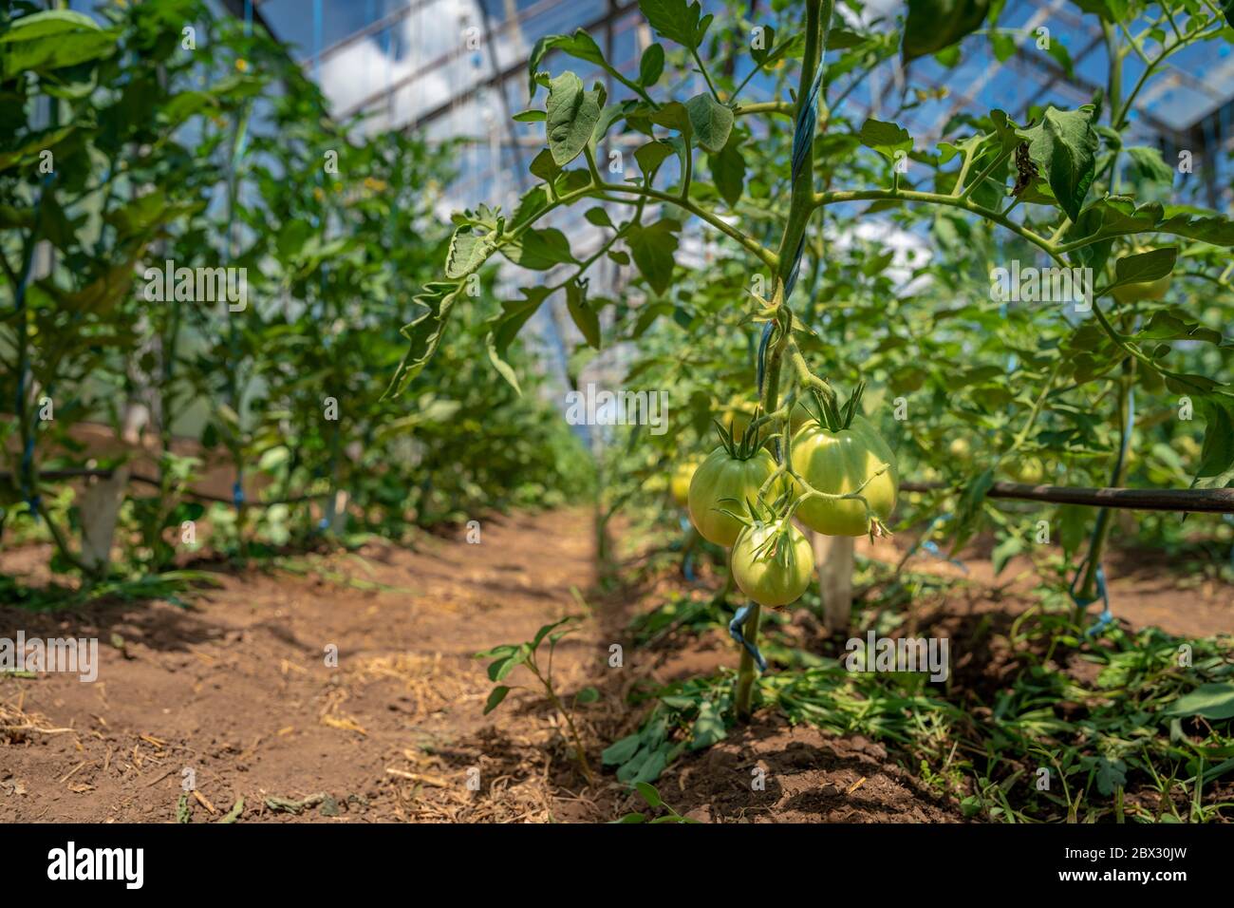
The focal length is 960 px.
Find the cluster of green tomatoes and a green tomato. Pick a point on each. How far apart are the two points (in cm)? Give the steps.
Cluster of green tomatoes: at (789, 493), depth ≈ 61.8 cm
Green tomato: at (844, 476), depth ≈ 60.3 cm
Difference across the image ≈ 3.4 cm
Depth difference = 61.8 − 60.3 = 1.5 cm
Straight-line distance = √(difference across the image² + depth difference²) = √(3.4² + 1.5²) = 3.7 cm
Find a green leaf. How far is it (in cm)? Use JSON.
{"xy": [1065, 153], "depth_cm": 56.1}
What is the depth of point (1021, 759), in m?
0.863
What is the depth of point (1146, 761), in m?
0.780
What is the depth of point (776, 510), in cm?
61.9
